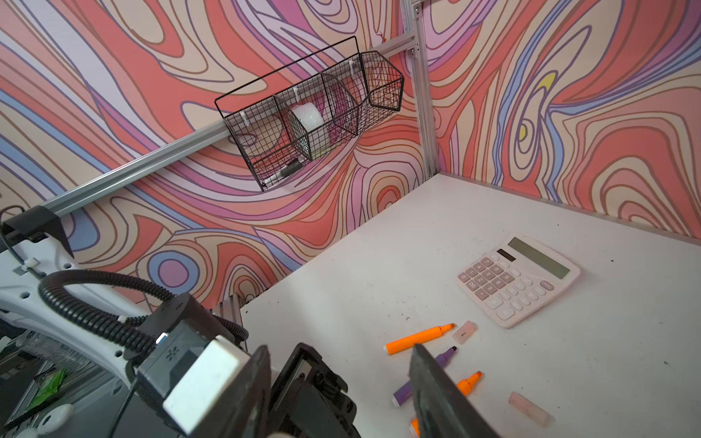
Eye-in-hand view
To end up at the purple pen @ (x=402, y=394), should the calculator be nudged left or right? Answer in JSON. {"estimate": "left"}
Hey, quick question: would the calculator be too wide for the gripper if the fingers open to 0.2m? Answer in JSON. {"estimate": false}
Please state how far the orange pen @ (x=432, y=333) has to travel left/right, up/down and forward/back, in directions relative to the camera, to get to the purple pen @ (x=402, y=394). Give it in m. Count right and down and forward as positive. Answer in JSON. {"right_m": -0.06, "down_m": 0.06, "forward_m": -0.05}
